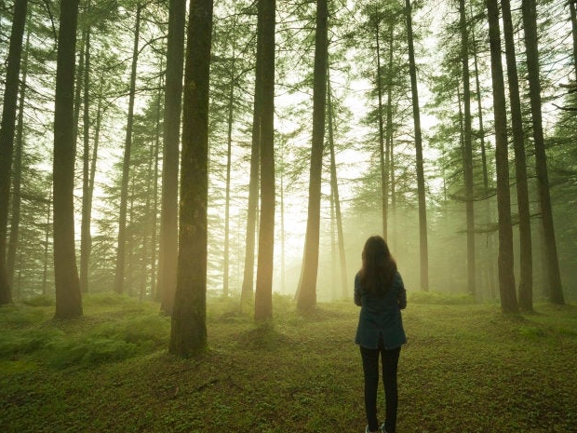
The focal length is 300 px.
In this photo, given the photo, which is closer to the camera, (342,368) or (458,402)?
(458,402)

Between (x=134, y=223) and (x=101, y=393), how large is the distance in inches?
823

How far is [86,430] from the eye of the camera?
368 centimetres

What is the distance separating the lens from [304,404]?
4.33 metres

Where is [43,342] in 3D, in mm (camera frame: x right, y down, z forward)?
(-5417, 2774, 6626)

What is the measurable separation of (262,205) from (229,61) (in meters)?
7.45

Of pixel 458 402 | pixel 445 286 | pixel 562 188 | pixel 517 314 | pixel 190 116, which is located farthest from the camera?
pixel 445 286

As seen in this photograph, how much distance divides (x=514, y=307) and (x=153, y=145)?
2098 centimetres

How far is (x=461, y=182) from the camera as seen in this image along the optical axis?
81.3 feet

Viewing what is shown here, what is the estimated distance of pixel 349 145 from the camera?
18957 mm

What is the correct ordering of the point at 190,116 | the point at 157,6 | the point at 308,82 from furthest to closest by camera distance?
the point at 308,82, the point at 157,6, the point at 190,116

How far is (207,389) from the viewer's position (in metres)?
4.50

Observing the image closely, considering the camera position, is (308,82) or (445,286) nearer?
(308,82)

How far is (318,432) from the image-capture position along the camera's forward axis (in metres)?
3.72

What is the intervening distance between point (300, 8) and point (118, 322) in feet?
37.6

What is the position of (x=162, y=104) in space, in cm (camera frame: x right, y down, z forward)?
(-852, -754, 2023)

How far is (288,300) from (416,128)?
36.1 feet

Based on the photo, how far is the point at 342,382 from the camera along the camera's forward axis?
5.01 metres

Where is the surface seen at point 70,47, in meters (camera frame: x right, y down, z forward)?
(-6.68, -5.18, 9.18)

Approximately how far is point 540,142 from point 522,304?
6614 millimetres

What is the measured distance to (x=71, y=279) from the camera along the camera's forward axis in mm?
9098

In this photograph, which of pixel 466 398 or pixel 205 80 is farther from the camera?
pixel 205 80

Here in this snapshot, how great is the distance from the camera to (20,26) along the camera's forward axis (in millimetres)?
11068
